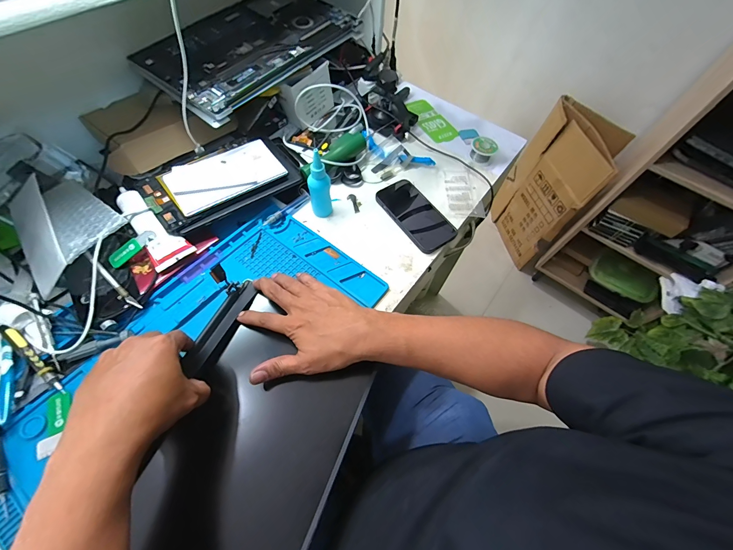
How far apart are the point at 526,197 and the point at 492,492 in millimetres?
1245

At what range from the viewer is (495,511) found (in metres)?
0.232

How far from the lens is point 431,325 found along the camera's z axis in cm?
37.0

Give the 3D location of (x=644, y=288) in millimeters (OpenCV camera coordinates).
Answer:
(938, 45, 1054)

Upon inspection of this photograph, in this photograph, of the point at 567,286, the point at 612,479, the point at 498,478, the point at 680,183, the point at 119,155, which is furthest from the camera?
the point at 567,286

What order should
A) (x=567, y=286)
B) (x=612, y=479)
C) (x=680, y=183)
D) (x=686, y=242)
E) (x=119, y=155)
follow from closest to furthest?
1. (x=612, y=479)
2. (x=119, y=155)
3. (x=680, y=183)
4. (x=686, y=242)
5. (x=567, y=286)

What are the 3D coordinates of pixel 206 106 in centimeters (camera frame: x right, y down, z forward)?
(-24.3, -25.5, 47.2)

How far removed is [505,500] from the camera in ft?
0.764

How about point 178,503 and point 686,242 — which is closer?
point 178,503

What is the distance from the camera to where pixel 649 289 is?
104.7cm

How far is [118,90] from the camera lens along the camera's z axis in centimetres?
53.8

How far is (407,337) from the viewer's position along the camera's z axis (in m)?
0.359

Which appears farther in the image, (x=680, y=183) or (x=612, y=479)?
(x=680, y=183)

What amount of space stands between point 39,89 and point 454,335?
2.305ft

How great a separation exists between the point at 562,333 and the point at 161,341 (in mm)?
1444

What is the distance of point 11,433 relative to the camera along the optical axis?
1.148ft

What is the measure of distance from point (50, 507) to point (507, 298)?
1.466 m

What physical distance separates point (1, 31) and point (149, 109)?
22.2 centimetres

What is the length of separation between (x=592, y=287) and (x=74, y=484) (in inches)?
55.65

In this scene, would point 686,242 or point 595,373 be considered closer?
point 595,373

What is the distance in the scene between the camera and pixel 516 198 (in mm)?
1317

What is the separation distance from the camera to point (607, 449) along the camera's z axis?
22.2 centimetres

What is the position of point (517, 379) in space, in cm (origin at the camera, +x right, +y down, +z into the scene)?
(17.0, 11.8, 35.1)
